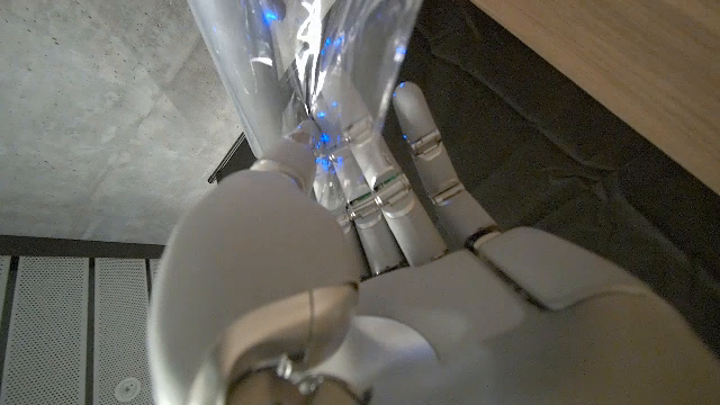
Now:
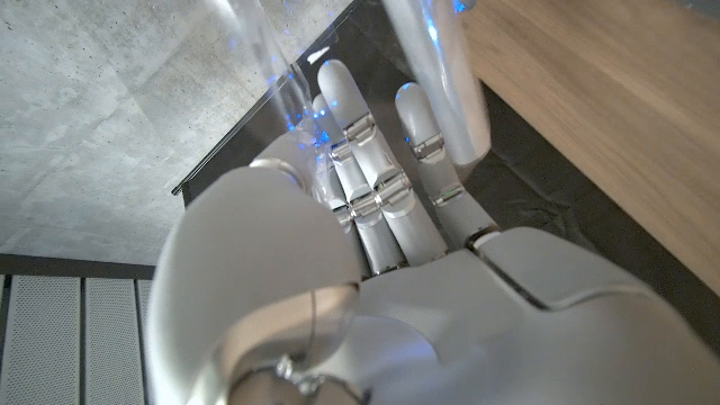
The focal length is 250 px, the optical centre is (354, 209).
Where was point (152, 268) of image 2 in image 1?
hidden
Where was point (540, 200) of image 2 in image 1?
[575, 165]
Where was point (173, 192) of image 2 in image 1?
[209, 181]
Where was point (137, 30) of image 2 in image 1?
[159, 29]
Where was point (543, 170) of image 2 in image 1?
[581, 129]
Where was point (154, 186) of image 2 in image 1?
[194, 175]
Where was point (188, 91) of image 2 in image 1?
[212, 83]
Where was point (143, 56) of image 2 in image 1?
[168, 54]
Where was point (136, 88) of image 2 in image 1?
[166, 85]
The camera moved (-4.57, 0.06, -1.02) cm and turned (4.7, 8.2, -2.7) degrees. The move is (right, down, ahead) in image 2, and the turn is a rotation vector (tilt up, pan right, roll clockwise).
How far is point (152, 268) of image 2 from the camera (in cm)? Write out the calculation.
Match in image 1: hidden, so can't triangulate
Depth by eye ≈ 136.8 cm
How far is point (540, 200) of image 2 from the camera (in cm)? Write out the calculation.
Match in image 1: (575, 165)
Lens distortion: small
Corrected for the turn = (575, 165) rotated by (-4.7, -8.2, 2.7) degrees = (518, 198)
Disparity in x = 518 − 540 = -22 px
Pixels from centre = 518 − 354 = 164 px
Depth = (focal length × move right − pixels from centre × move ahead) / disparity = (250 × (-4.57) − 164 × (-1.02)) / (-22) = (-1142.5 − (-167.28)) / (-22) = -975.22 / (-22) = 44.3 cm
